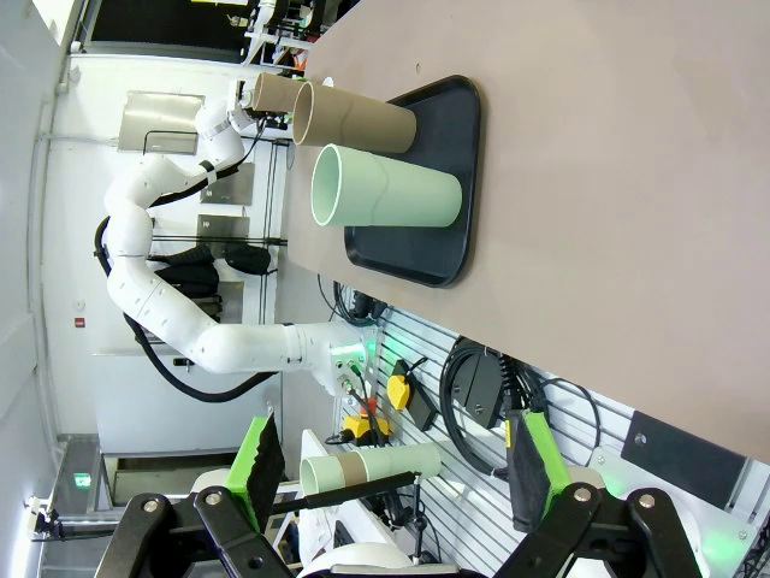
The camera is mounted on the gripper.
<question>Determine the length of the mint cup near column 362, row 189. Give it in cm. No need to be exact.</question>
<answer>Approximately 17 centimetres.</answer>
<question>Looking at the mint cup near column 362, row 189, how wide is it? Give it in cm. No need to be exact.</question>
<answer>Approximately 7 centimetres.</answer>
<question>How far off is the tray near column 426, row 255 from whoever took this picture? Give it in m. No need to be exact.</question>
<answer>Approximately 0.56 metres.</answer>
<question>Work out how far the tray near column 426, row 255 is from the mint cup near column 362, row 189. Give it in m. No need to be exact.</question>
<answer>Approximately 0.17 metres.</answer>
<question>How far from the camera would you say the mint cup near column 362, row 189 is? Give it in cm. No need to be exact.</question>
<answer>Approximately 42 centimetres.</answer>
